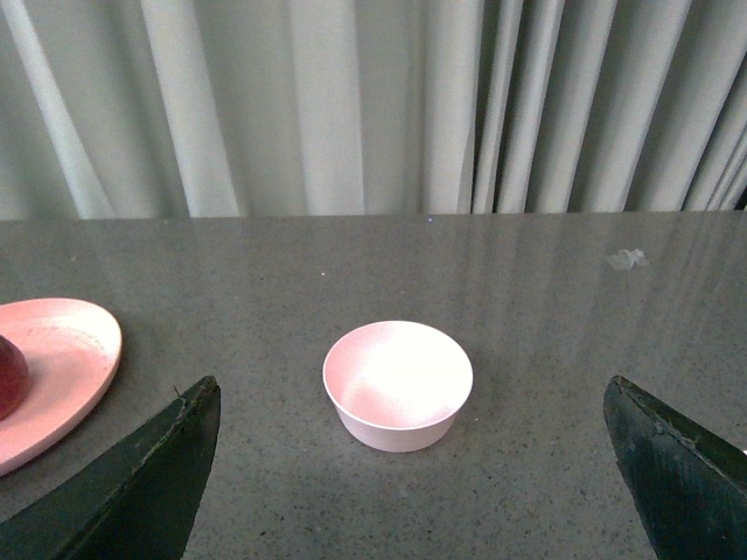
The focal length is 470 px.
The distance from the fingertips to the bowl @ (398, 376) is 35 cm.
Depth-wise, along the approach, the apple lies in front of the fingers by 23 cm.
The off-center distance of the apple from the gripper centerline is 32 cm left.
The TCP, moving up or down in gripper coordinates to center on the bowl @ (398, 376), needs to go 22 cm down.
